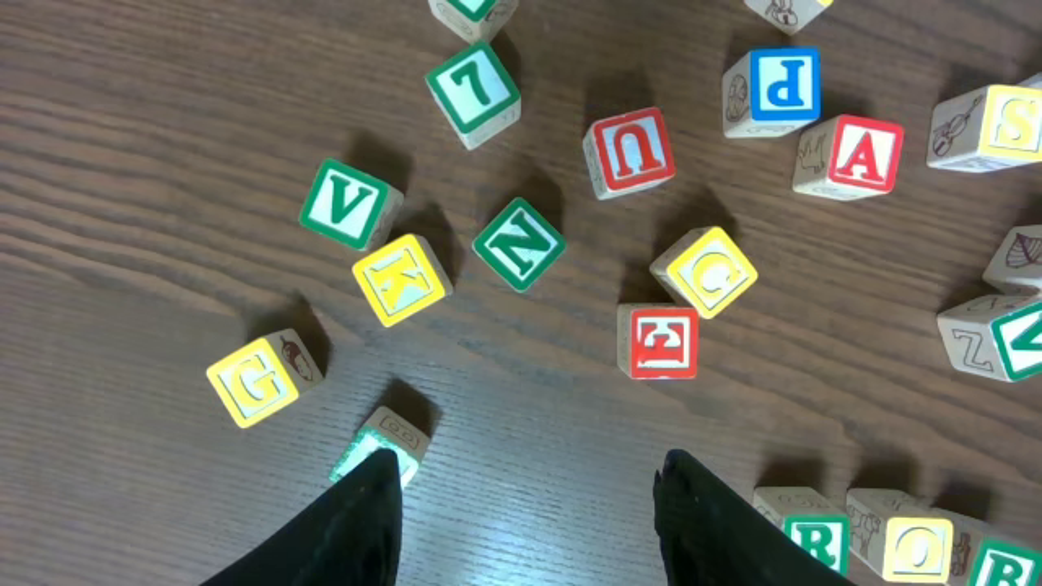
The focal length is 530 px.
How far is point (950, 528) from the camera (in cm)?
23.3
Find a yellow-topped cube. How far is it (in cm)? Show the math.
Location: (262, 376)
Edges: (247, 346), (283, 406)
Apparent span = √((283 − 247)² + (406 − 346)²) = 70 px
True span ≈ 2.9 cm
Depth = focal length × true span / apparent span = 530 × 2.9 / 70 = 22.0 cm
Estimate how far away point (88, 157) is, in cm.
24.4
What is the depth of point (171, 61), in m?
0.242
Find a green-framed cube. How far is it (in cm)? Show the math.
Location: (518, 243)
Edges: (493, 219), (544, 269)
Apparent span = √((544 − 493)² + (269 − 219)²) = 71 px
True span ≈ 3.0 cm
Depth = focal length × true span / apparent span = 530 × 3.0 / 71 = 22.4 cm
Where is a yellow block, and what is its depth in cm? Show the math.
Location: (710, 271)
Edges: (684, 297), (739, 249)
Apparent span = √((739 − 684)² + (297 − 249)²) = 73 px
True span ≈ 3.1 cm
Depth = focal length × true span / apparent span = 530 × 3.1 / 73 = 22.5 cm
